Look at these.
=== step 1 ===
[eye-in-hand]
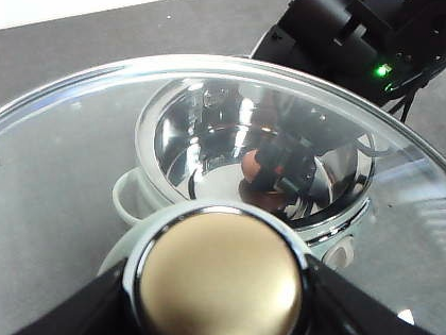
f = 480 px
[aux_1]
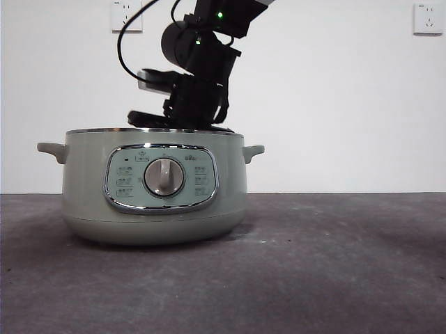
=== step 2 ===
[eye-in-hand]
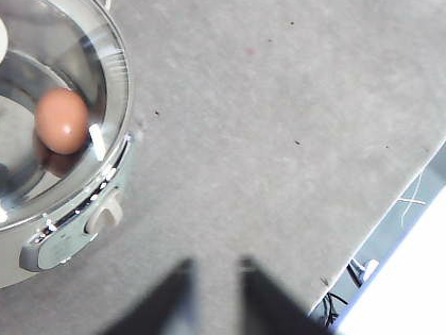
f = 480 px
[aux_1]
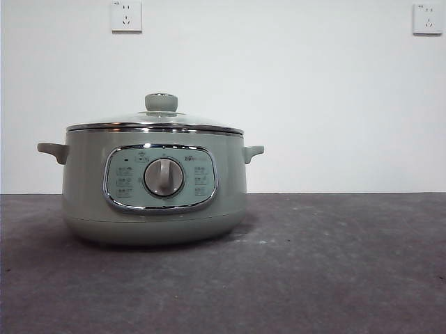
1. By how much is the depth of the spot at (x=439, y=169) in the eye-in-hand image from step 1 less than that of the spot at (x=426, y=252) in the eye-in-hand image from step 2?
37.0 centimeters.
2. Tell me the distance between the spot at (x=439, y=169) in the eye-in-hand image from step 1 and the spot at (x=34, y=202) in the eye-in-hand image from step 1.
Approx. 48.4 centimeters.
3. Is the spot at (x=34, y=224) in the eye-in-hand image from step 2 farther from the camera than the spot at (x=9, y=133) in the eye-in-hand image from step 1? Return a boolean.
True
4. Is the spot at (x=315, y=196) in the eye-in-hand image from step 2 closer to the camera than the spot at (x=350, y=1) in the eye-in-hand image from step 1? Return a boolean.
False
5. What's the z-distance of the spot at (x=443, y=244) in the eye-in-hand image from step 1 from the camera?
Approx. 20.4 centimeters.
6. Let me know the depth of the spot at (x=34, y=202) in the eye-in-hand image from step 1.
Approx. 56.6 centimeters.
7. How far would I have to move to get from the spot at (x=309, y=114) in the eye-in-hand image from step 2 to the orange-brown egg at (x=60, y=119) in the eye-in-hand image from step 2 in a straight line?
Approx. 30.5 centimeters.
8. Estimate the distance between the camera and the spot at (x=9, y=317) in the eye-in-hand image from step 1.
Approx. 47.9 centimeters.
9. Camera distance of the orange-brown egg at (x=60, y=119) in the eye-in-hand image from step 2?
Approx. 38.0 centimeters.
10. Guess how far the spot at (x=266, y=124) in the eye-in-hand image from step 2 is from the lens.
Approx. 55.1 centimeters.
